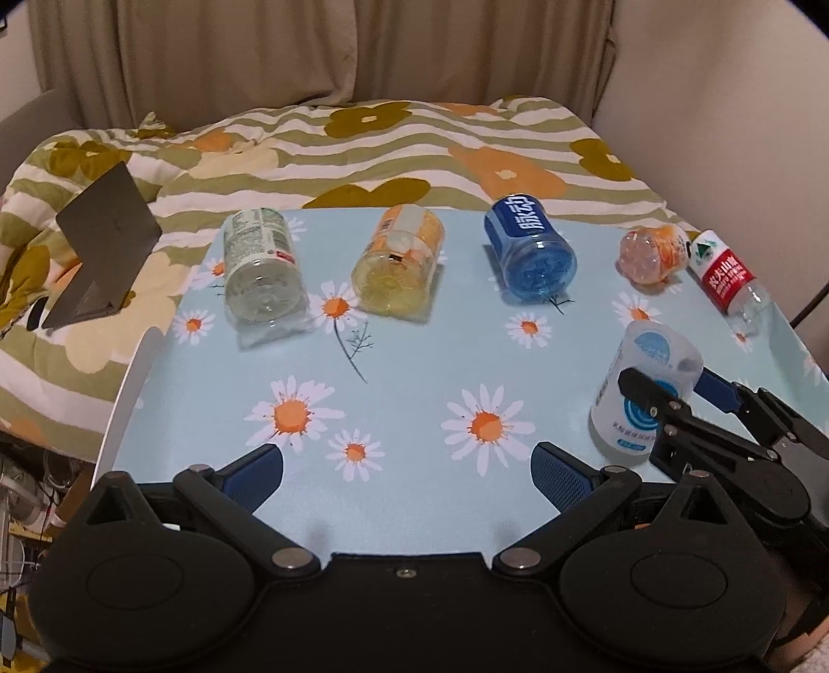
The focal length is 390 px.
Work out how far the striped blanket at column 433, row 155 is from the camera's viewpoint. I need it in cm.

The camera is 77.4 centimeters from the striped blanket at column 433, row 155.

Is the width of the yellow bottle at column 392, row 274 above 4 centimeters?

Yes

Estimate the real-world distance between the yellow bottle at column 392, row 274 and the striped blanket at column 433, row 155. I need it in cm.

About 64.1 centimeters, straight-line.

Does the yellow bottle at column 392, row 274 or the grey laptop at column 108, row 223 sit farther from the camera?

I think the grey laptop.

